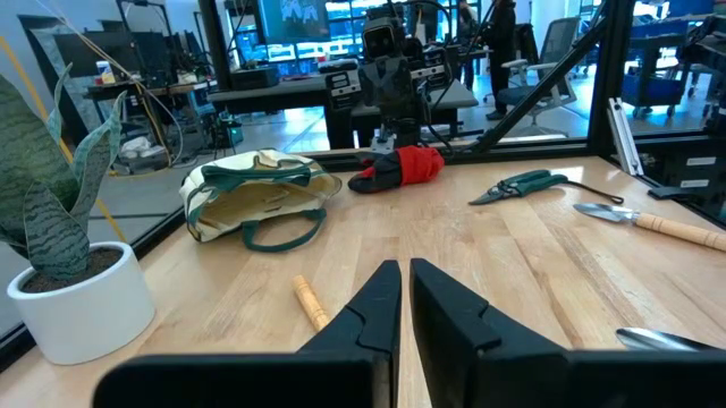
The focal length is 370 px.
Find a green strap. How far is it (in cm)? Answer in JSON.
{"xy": [315, 214], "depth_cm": 55.8}
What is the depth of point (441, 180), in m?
0.650
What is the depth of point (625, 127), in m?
0.622
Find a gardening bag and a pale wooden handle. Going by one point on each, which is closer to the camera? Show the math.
Gardening bag: at (255, 186), depth ≈ 53.3 cm
Pale wooden handle: at (689, 232), depth ≈ 40.2 cm
Compare the depths: 40.2 < 53.3
Closer to the camera: pale wooden handle
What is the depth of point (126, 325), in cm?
34.1
